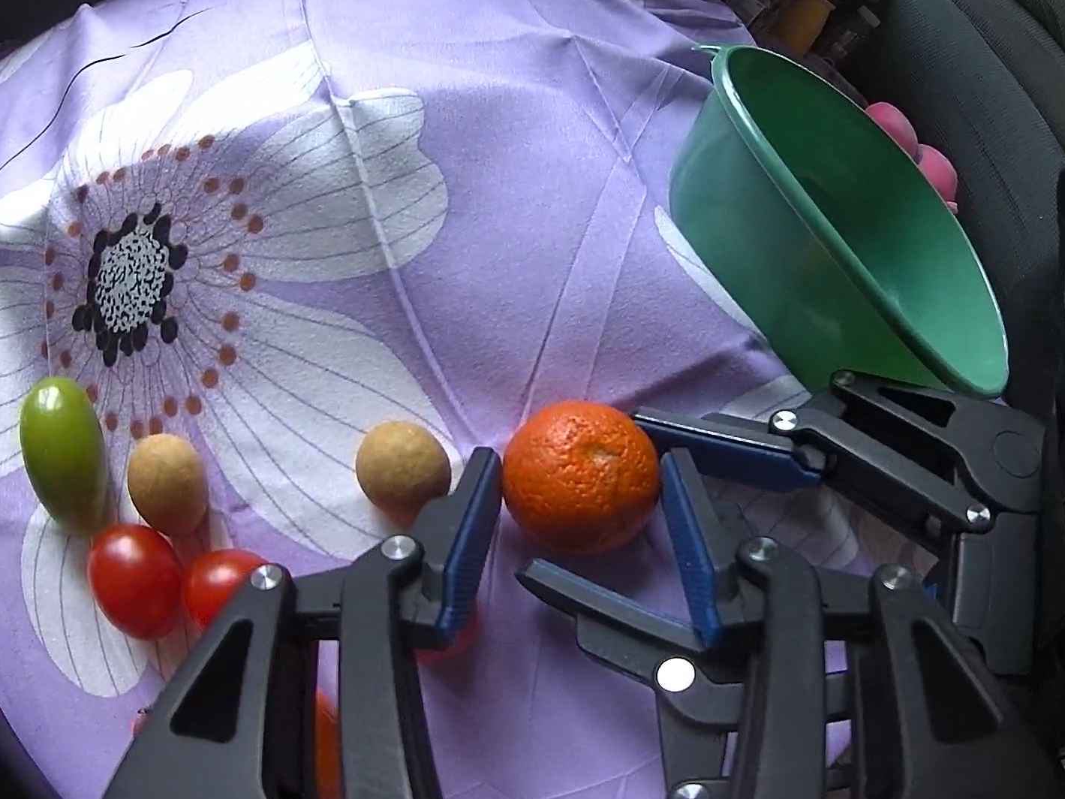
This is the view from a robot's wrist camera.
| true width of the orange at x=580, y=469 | 0.04 m. |
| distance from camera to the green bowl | 0.12 m. |
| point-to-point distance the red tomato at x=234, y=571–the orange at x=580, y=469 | 0.09 m. |
